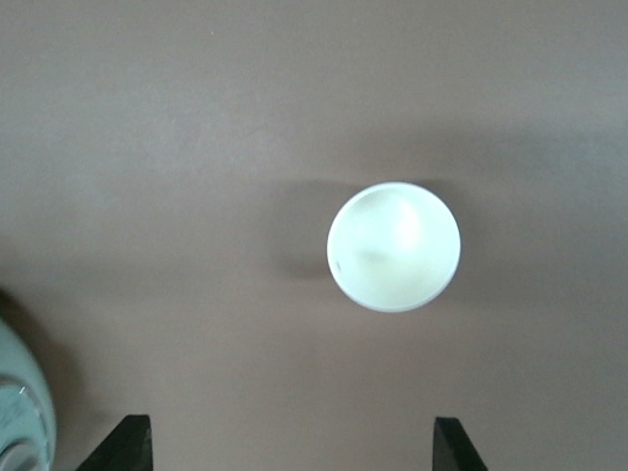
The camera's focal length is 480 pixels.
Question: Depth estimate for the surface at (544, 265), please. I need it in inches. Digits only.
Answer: 14.2

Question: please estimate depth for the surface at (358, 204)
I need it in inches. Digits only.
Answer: 11.7

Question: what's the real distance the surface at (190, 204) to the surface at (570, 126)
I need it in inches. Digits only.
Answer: 11.1

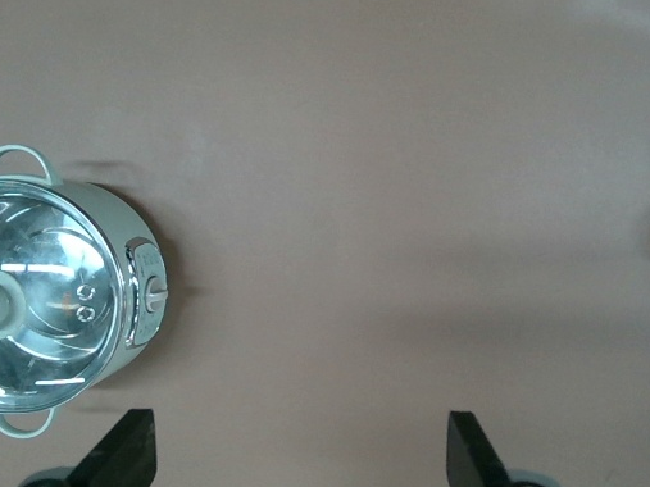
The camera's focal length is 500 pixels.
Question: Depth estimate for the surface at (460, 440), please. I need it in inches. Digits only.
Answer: 5.2

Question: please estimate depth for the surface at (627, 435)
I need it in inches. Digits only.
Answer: 24.9

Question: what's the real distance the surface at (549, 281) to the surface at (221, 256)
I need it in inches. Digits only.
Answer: 16.4

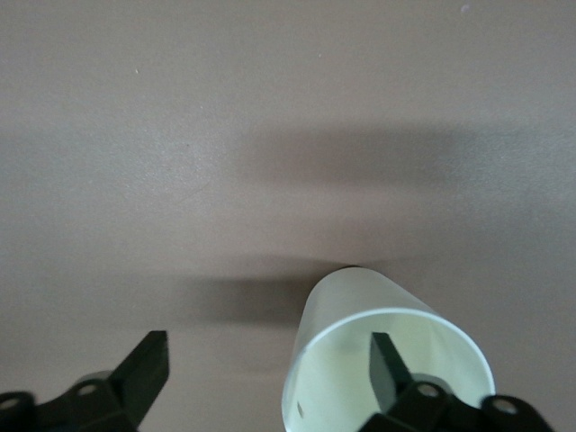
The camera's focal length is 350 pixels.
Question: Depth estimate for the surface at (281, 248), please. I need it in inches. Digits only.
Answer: 8.0

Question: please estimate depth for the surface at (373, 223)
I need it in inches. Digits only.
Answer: 7.8

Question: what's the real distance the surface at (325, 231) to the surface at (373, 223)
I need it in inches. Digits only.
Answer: 1.1

